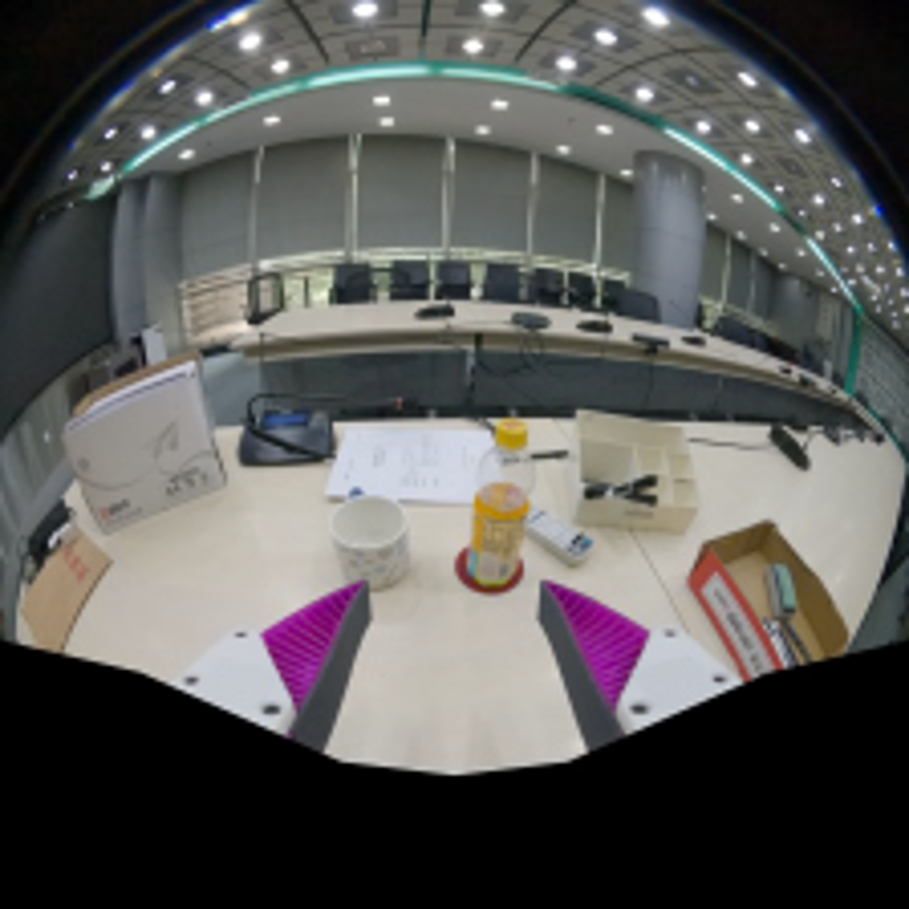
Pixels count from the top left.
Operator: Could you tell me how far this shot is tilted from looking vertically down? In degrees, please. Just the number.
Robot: 58
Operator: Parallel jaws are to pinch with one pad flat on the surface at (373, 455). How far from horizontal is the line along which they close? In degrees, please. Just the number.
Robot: 88
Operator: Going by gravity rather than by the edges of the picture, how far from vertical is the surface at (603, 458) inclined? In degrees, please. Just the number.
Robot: 2
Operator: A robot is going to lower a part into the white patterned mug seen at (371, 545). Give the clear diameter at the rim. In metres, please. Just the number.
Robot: 0.09
